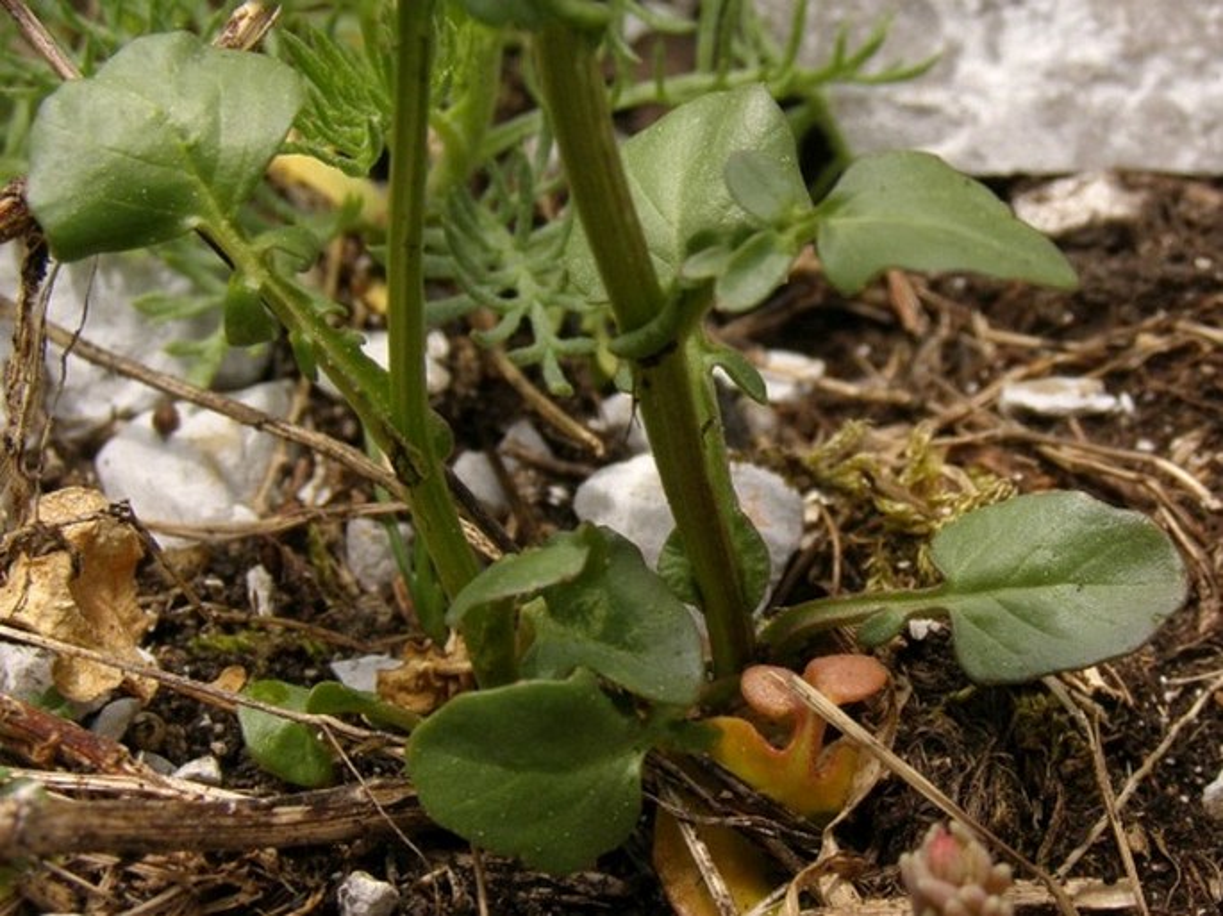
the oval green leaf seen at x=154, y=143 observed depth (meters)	0.268
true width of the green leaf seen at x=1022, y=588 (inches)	0.8
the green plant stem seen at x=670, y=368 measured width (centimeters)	0.7
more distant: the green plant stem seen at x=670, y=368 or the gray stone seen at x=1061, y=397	gray stone
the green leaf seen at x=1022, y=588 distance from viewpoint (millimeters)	276
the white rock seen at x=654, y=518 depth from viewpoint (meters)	0.321
